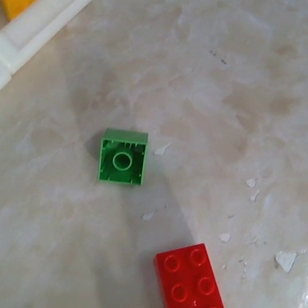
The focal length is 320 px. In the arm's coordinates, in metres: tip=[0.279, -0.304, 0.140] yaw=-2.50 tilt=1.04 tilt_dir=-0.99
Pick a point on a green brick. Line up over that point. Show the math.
Green brick: at (121, 157)
Spot straight below the gripper: (131, 299)
Gap right in the picture ≈ -0.010 m
Gap up in the picture ≈ 0.086 m
Picture right, in the arm's axes = (cos(yaw), sin(yaw)) = (cos(-2.50), sin(-2.50)) = (-0.801, -0.598)
Picture up, in the arm's axes = (-sin(yaw), cos(yaw)) = (0.598, -0.801)
Move = gap right * picture right + gap up * picture up = -0.010 * (-0.801, -0.598) + 0.086 * (0.598, -0.801) = (0.059, -0.063) m
Goal = tip + move = (0.279, -0.304) + (0.059, -0.063) = (0.338, -0.367) m
Distance to move = sqrt(0.059^2 + (-0.063)^2) = 0.086 m
Lined up before moving (within 0.02 m)? 0.086 >= 0.02, so no
